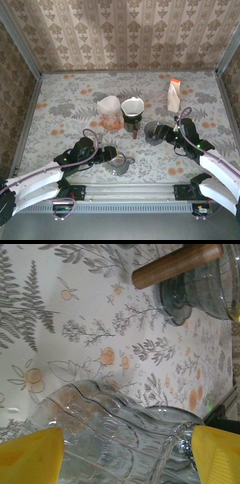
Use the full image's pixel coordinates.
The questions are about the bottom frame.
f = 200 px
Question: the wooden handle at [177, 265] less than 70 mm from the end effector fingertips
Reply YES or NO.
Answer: NO

